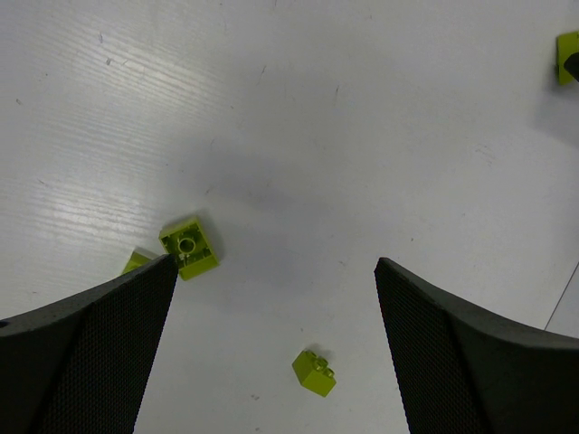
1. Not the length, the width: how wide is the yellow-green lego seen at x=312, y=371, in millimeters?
Roughly 43 millimetres.
